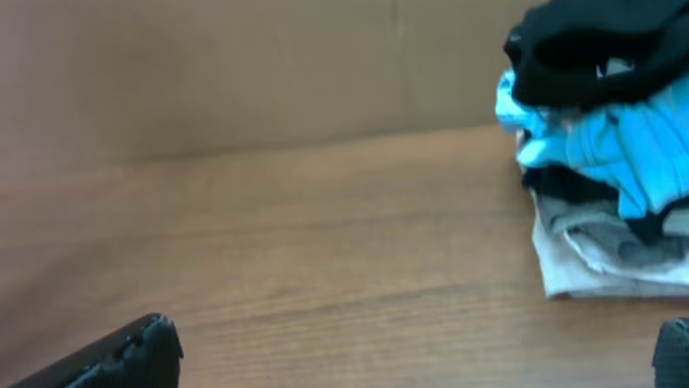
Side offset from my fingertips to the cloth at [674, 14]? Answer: Approximately 15.6 cm right.
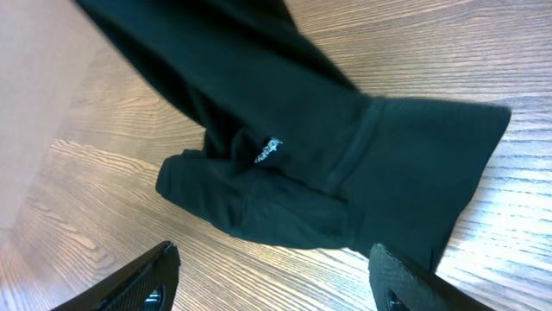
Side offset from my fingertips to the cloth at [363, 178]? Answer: Approximately 8.2 cm right.
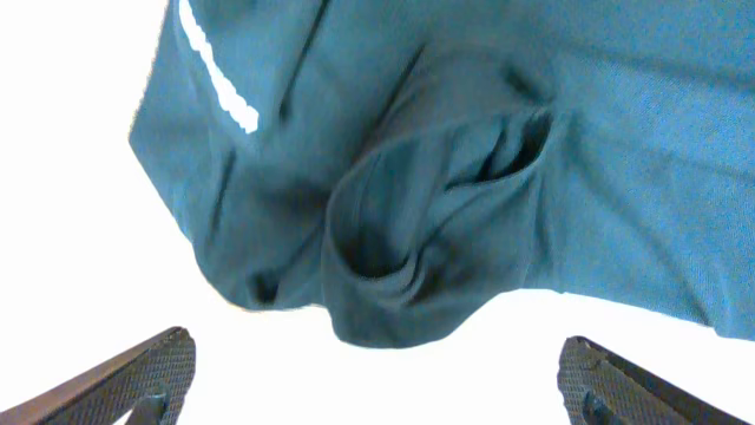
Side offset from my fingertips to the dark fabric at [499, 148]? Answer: Approximately 5.9 cm right.
